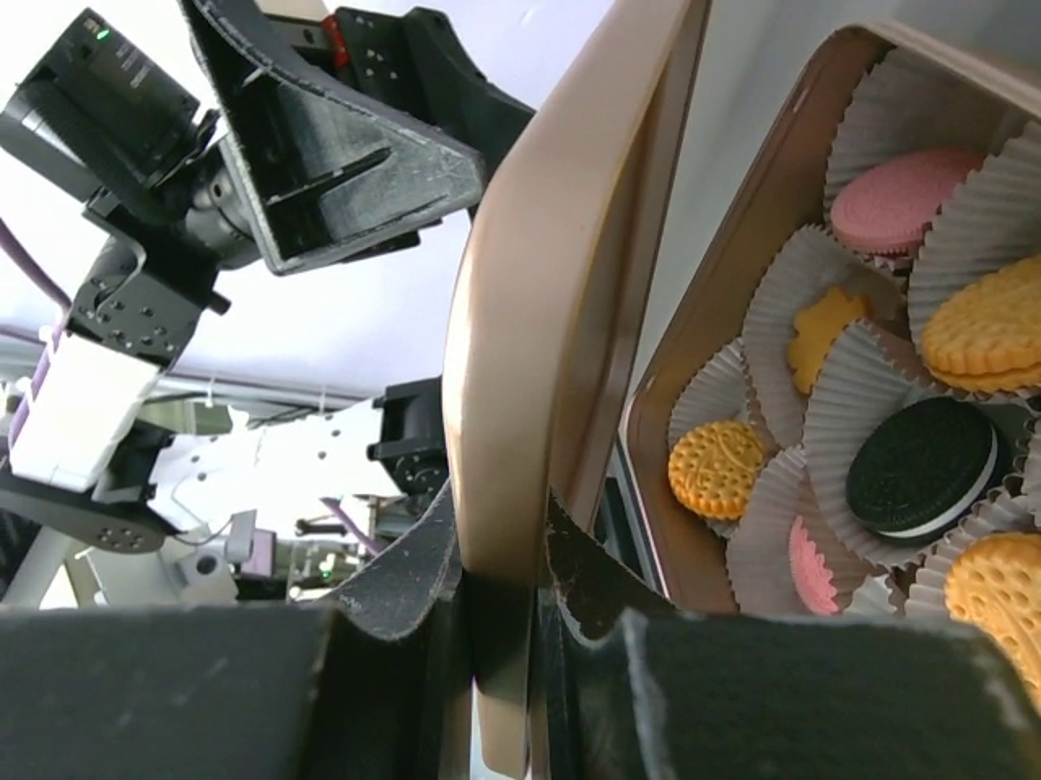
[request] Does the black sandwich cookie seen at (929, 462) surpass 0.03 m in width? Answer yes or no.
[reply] yes
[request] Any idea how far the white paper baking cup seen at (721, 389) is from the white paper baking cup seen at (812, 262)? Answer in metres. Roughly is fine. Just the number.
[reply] 0.07
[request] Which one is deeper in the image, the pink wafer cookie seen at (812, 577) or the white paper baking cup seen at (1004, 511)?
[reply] pink wafer cookie
